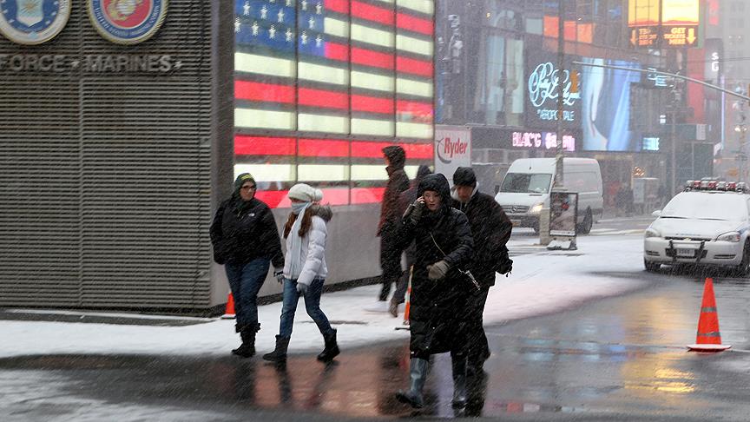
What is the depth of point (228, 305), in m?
15.258
